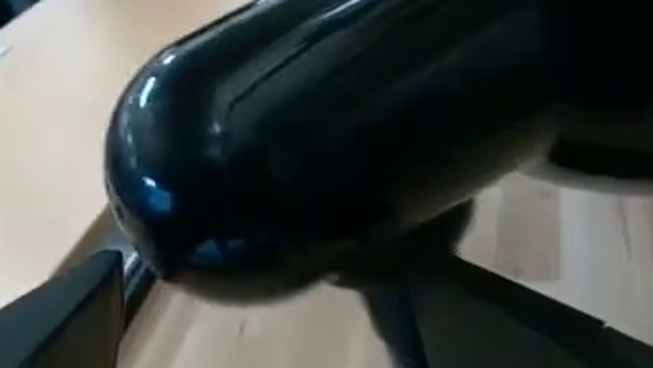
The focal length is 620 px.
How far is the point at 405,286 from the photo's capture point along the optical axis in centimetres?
11.5

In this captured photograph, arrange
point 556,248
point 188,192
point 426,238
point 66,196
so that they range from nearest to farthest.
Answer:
point 188,192 → point 426,238 → point 556,248 → point 66,196

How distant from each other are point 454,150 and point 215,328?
0.414m

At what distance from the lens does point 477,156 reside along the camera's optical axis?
10.3cm

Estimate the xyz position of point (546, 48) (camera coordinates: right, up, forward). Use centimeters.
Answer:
(3.4, 2.1, 10.3)

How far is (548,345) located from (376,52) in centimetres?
4.6

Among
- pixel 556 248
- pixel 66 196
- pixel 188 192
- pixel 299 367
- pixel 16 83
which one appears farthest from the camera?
pixel 16 83

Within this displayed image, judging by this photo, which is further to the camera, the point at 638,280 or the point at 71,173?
the point at 71,173

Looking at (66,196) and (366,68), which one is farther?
(66,196)

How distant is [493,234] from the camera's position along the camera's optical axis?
51.1 centimetres

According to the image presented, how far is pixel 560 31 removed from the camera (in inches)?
4.07

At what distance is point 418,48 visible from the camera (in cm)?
9.7

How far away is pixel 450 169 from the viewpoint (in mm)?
101

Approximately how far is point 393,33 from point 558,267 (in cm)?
41.4

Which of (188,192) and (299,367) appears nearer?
(188,192)

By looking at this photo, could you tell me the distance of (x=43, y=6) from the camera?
56.93 inches

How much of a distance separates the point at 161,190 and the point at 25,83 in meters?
1.115

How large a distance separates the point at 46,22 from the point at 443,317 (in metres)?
1.450

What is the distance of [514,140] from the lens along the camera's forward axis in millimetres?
106

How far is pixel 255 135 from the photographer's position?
0.090 m

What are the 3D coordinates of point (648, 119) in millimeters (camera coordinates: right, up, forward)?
(50, 10, 107)

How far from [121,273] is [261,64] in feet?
0.142

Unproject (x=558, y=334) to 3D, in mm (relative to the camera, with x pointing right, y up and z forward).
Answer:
(27, -18, 79)
